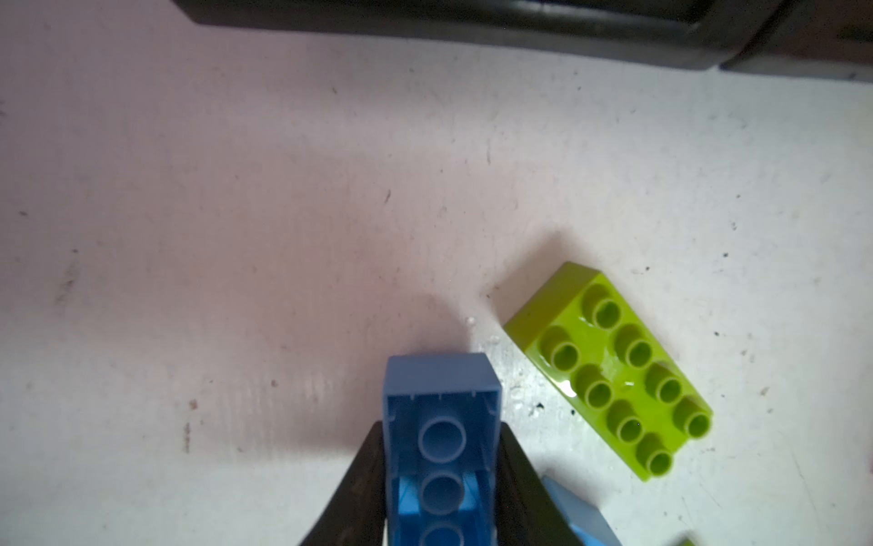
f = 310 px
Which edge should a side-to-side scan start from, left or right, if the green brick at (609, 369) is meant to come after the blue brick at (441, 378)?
left
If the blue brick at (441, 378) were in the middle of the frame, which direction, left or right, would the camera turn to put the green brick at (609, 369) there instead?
right
